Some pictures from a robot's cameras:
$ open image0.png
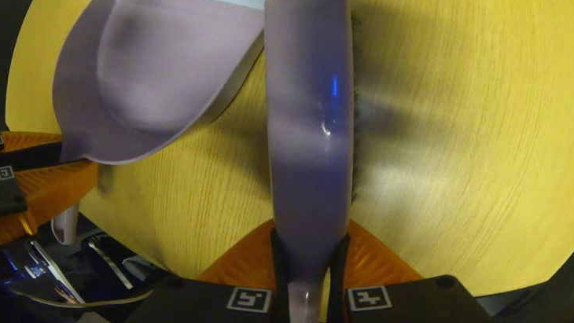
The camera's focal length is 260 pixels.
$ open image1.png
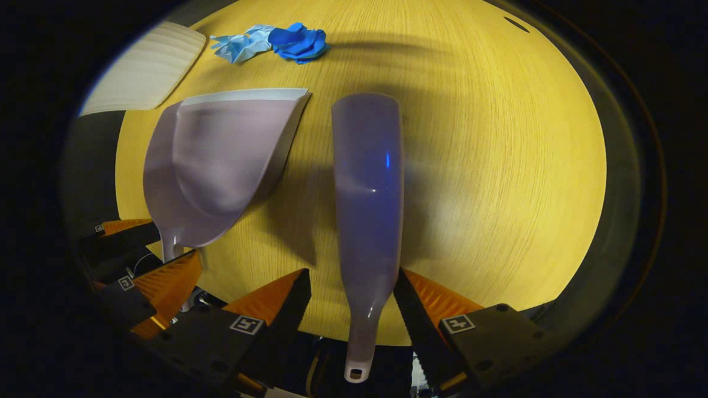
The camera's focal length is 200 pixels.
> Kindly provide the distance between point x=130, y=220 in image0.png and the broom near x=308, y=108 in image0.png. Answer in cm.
Approx. 26.2 centimeters
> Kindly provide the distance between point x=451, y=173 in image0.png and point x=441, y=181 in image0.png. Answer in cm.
Approx. 1.0 centimeters
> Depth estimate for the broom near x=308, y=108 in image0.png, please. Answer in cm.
Approx. 9.4 centimeters
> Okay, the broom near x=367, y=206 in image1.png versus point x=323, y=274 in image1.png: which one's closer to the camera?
The broom near x=367, y=206 in image1.png
